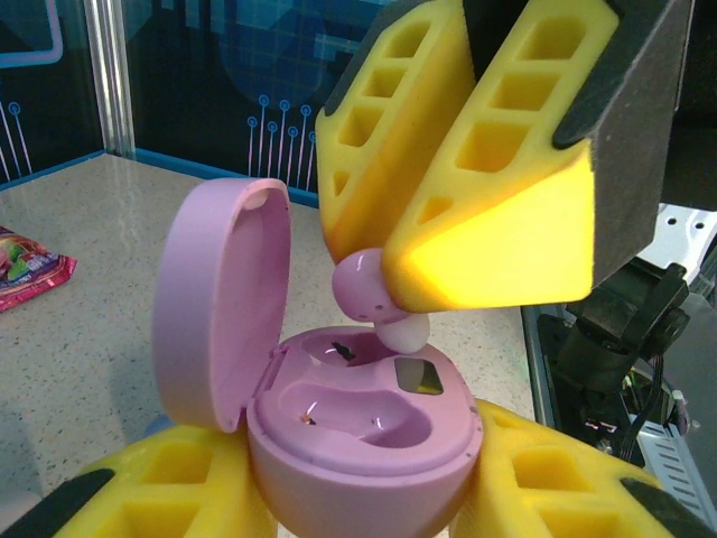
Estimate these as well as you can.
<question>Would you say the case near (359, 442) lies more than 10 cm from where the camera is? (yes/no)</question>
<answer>No</answer>
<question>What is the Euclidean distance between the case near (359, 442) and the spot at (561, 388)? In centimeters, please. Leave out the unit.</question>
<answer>42.6</answer>
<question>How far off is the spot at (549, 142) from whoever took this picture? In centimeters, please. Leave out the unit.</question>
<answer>6.7</answer>
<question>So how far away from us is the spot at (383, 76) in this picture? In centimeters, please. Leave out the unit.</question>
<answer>10.0</answer>
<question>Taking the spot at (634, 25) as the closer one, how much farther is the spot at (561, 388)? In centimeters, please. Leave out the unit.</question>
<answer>35.9</answer>
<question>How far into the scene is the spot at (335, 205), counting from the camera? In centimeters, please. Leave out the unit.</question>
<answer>9.0</answer>
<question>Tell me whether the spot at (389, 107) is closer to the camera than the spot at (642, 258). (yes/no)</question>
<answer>Yes</answer>
